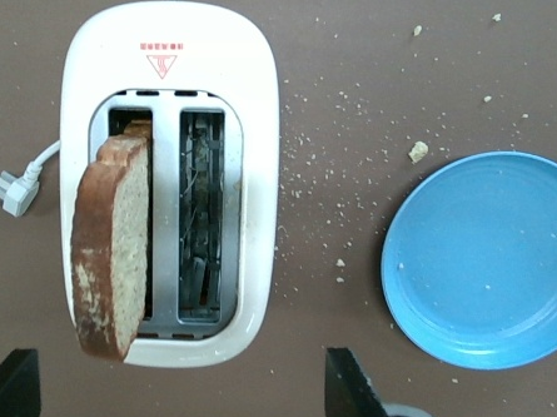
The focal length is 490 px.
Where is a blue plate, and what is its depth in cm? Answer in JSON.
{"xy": [498, 246], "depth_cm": 43.6}
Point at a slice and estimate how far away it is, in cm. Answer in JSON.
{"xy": [112, 213], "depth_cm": 21.2}
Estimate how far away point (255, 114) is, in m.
0.275
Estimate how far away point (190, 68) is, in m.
0.270
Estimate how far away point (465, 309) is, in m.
0.447
